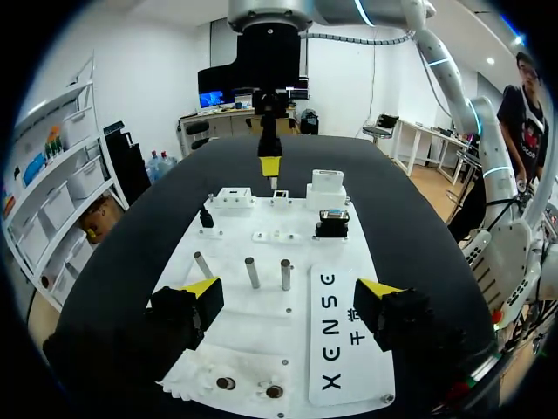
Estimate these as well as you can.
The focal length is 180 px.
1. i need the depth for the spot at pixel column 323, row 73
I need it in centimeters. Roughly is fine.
230 cm.
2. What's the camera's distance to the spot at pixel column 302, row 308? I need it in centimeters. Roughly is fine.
16 cm.
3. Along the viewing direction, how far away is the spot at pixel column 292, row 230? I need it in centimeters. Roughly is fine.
24 cm.
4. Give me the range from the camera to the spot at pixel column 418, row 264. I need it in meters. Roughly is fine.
0.19 m.
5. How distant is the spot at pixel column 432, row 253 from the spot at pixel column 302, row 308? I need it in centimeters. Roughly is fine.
21 cm.
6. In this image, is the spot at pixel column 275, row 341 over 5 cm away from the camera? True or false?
True.
